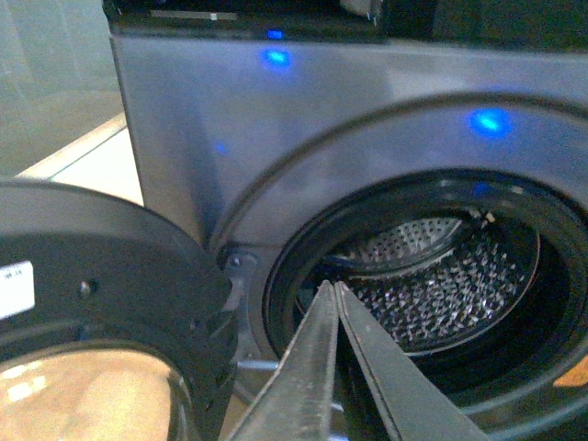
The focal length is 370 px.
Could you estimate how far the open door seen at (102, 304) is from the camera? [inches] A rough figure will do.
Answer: 10 in.
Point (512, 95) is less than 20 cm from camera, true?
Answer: No.
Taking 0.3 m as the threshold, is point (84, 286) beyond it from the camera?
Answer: No.
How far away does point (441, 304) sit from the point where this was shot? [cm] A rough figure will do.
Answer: 69 cm.
